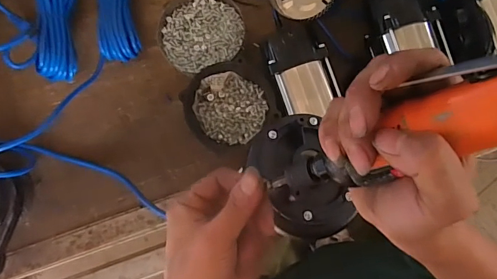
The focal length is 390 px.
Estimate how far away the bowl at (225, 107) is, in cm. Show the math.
Edge pixels: (195, 137), (261, 74)
Physical size ≈ 13.8 cm
Apparent size = √((261 - 195)² + (137 - 74)²) = 91 px
Distance = focal length · physical size / apparent size = 390 · 13.8 / 91 = 59.1 cm
